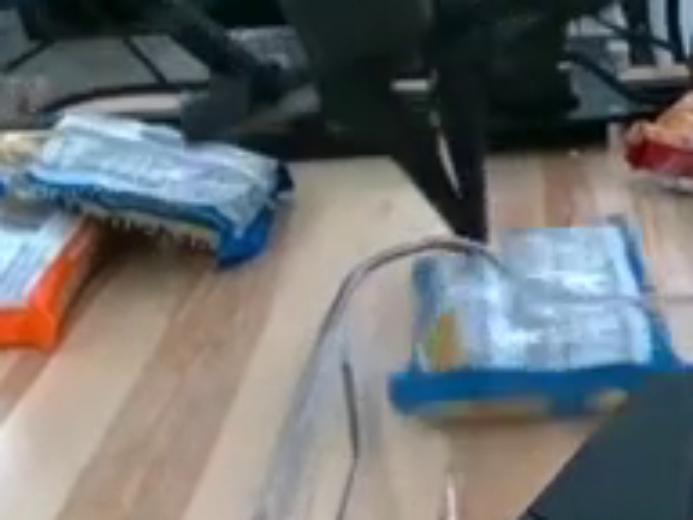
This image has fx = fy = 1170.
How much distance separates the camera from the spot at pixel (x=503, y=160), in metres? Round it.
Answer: 0.74
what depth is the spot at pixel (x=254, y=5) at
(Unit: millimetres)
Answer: 1184
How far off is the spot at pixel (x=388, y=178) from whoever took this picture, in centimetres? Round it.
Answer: 73
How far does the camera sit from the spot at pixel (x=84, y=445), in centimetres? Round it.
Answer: 48
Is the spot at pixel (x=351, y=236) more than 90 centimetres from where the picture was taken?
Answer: No.
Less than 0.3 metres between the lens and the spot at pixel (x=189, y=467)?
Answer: No.
